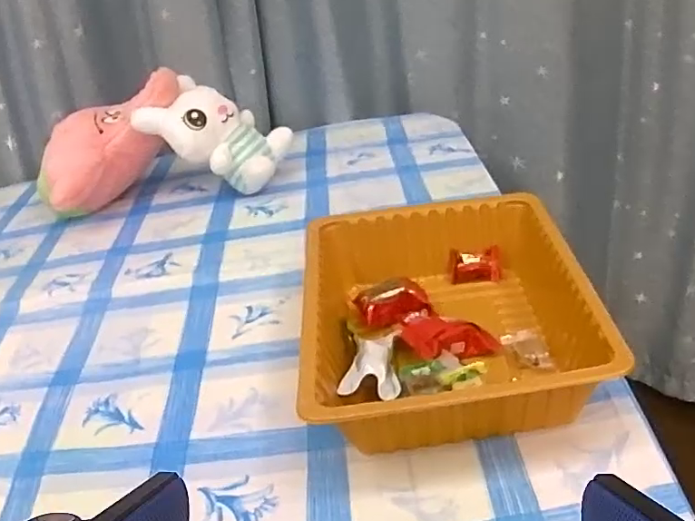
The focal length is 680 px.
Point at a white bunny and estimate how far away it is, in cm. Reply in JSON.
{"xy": [203, 127], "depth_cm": 77.5}
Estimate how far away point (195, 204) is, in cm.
83.1
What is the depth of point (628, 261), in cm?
135.1
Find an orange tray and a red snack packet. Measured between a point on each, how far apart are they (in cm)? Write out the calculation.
Orange tray: at (546, 295), depth: about 55.4 cm
Red snack packet: at (385, 303), depth: about 56.5 cm
Offset in the image plane: about 13.3 cm
Depth offset = 56.5 - 55.4 = 1.1 cm
Distance = sqrt(offset in the image plane^2 + depth offset^2) = sqrt(13.3^2 + 1.1^2) = 13.3 cm
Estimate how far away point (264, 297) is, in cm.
64.1
